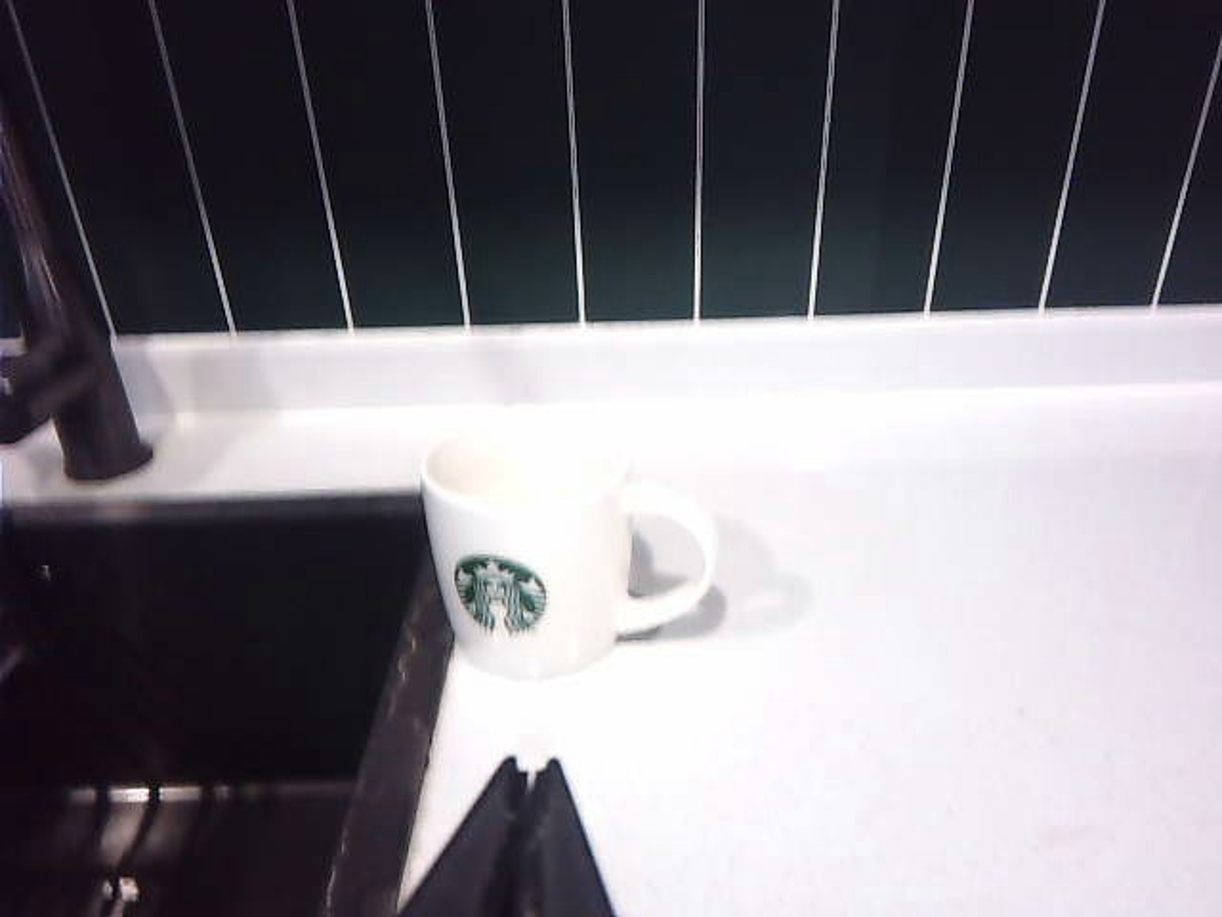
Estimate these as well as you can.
> If this shot were printed on clear film and looked at from the front, would the faucet appear on the left or right of the mug?
left
> In OpenGL-style texture coordinates with v = 0 at the bottom of the image, which has the greater v, the mug or the faucet?
the faucet
> Listing them left to right as the camera sees them, which should I name first, the faucet or the mug?
the faucet
> With scissors working up from the picture's bottom, which of the mug or the faucet do they reach first?
the mug
